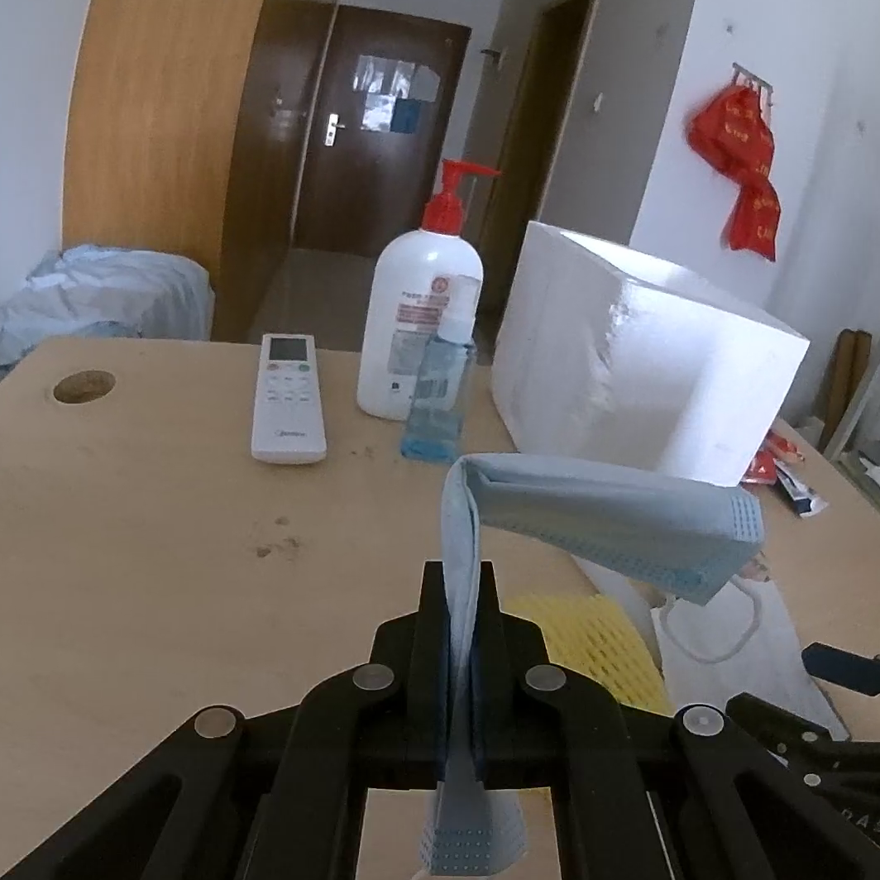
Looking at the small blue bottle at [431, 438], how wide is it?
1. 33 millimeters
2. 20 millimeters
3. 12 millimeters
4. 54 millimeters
1
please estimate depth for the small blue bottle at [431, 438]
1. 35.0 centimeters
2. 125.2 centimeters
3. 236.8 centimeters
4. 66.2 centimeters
1
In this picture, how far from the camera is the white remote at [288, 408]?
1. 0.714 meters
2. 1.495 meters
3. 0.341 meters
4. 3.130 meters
3
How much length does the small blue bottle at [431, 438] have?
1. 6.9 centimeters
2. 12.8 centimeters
2
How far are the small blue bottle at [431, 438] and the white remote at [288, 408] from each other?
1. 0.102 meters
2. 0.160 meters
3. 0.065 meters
1
